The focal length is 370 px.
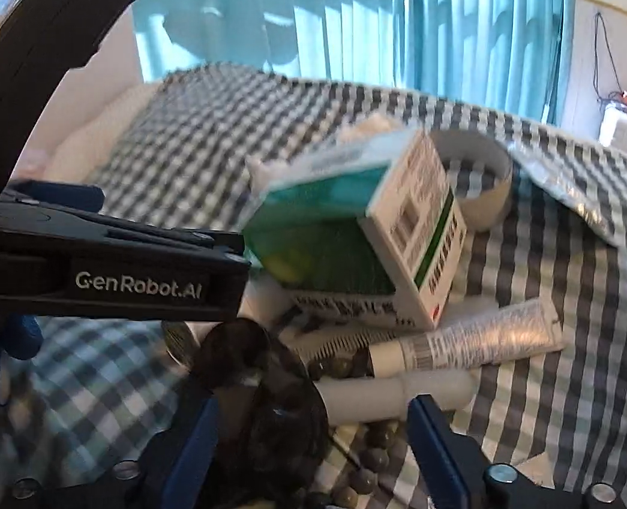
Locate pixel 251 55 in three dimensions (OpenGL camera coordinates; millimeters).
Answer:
(-177, 589, -967)

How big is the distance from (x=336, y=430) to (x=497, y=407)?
0.081 metres

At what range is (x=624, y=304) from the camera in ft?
0.537

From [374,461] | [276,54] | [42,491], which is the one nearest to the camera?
[42,491]

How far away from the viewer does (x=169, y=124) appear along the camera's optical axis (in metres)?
0.367

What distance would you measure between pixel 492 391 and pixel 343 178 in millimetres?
128

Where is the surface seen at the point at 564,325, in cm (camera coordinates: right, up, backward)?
(14.3, -3.6, -17.3)

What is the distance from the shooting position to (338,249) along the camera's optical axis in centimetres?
16.2

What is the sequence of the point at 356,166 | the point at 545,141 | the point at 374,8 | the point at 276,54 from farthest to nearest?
the point at 374,8, the point at 276,54, the point at 545,141, the point at 356,166

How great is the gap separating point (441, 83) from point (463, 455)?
86.59 inches

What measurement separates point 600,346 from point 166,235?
8.81 inches

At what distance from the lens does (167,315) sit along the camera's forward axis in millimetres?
88

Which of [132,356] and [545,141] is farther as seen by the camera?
[545,141]

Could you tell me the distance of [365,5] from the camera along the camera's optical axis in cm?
147.0

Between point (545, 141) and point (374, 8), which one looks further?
point (374, 8)

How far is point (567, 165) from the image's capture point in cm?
25.3

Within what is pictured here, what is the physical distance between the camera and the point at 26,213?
7.1cm

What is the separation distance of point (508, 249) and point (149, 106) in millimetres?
461

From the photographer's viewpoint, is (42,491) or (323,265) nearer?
(42,491)

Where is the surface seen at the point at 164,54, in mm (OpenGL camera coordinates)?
(-374, 526, -799)

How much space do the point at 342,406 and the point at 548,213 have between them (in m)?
0.179

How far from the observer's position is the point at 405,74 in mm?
1908

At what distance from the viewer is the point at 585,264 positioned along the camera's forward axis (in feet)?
0.602
